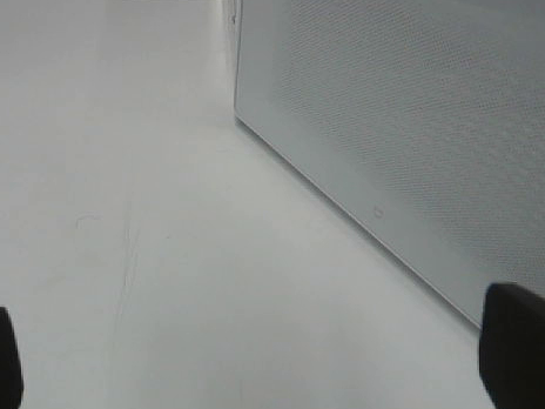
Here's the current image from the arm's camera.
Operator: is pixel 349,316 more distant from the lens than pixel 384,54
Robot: yes
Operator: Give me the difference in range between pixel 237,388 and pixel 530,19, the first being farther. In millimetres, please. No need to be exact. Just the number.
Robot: 95
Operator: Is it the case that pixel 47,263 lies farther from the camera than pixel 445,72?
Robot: yes
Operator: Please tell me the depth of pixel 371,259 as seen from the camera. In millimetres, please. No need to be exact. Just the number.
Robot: 457
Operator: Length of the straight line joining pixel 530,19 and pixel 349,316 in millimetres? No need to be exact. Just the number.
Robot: 229
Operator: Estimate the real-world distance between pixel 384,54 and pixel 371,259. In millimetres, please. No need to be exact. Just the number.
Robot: 166
